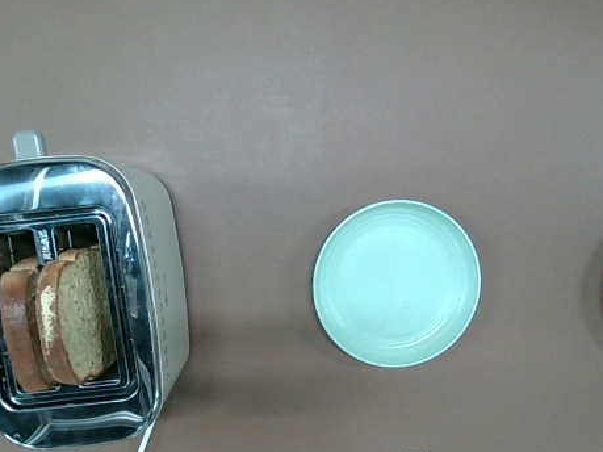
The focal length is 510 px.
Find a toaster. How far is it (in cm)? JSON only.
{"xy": [40, 204], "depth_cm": 40.9}
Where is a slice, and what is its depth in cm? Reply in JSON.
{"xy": [71, 300], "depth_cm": 39.6}
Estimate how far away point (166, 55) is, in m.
0.571
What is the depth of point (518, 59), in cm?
58.8
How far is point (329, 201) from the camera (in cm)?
60.2
